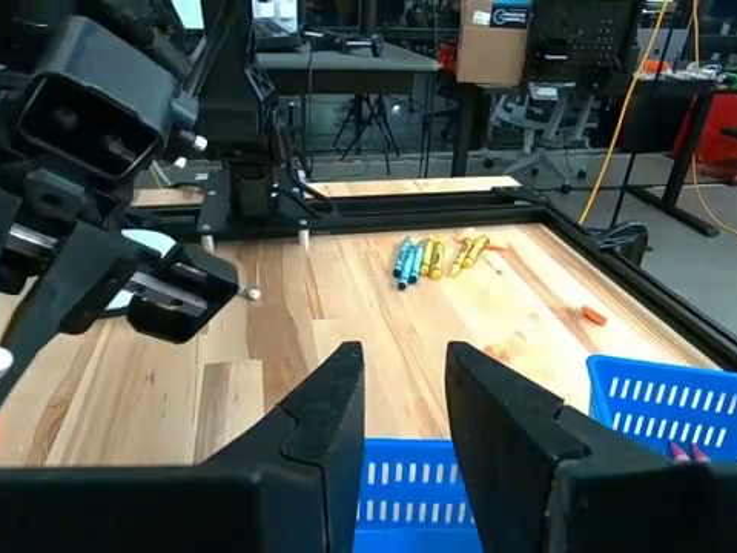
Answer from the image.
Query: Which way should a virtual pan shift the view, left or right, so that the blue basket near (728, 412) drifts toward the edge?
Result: Left.
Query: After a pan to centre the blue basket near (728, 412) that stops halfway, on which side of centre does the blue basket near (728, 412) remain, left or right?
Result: Right.
